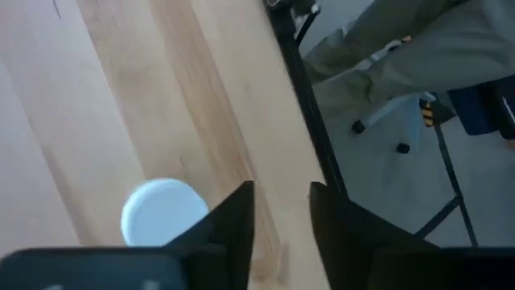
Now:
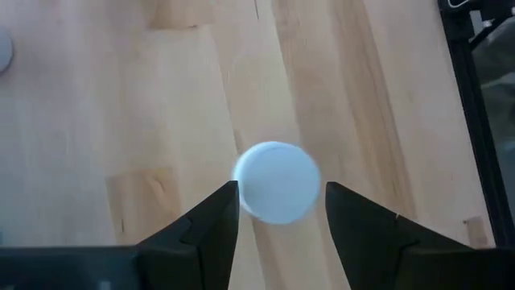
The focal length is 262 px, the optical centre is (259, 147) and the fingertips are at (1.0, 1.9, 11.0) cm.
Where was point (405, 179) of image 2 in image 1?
[251, 168]
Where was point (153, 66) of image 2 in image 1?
out of view
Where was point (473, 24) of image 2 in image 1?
[293, 20]
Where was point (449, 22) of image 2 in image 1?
[274, 18]
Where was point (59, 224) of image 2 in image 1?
out of view
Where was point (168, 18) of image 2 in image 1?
out of view
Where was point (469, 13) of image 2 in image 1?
[290, 10]
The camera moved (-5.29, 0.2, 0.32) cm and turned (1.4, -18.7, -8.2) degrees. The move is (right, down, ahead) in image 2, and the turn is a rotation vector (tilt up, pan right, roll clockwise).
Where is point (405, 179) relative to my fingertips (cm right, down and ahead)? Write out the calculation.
In image 1: (251, 168)
Lens distortion: small
Without the rotation = (251, 168) rotated by (-1.4, 18.7, 8.2) degrees = (335, 180)
Parallax in x = 335 − 405 = -70 px
Pixels from centre = 335 − 259 = 76 px
Depth = (focal length × move right − pixels from centre × move ahead) ÷ parallax = (262 × (-5.29) − 76 × 0.32) ÷ (-70) = (-1385.98 − 24.32) ÷ (-70) = -1410.3 ÷ (-70) = 20.1 cm
Right of the camera = (x − centre x) × depth ÷ focal length = (405 − 259) × 20.1 ÷ 262 = 11.2 cm
Down from the camera = (y − centre y) × depth ÷ focal length = (179 − 147) × 20.1 ÷ 262 = 2.5 cm
From the fingertips = (right, down, depth) − fingertips = (11.2, 2.5, 20.1) − (1.0, 1.9, 11.0) = (10.2, 0.6, 9.1) cm
Between the fingers? no
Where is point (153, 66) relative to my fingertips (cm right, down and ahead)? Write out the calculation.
In image 1: out of view, so can't triangulate
Depth by eye ≈ 17.5 cm
Right of the camera = (x − centre x) × depth ÷ focal length = (153 − 259) × 17.5 ÷ 262 = -7.1 cm
Down from the camera = (y − centre y) × depth ÷ focal length = (66 − 147) × 17.5 ÷ 262 = -5.4 cm
From the fingertips = (right, down, depth) − fingertips = (-7.1, -5.4, 17.5) − (1.0, 1.9, 11.0) = (-8.1, -7.3, 6.5) cm
Between the fingers? no
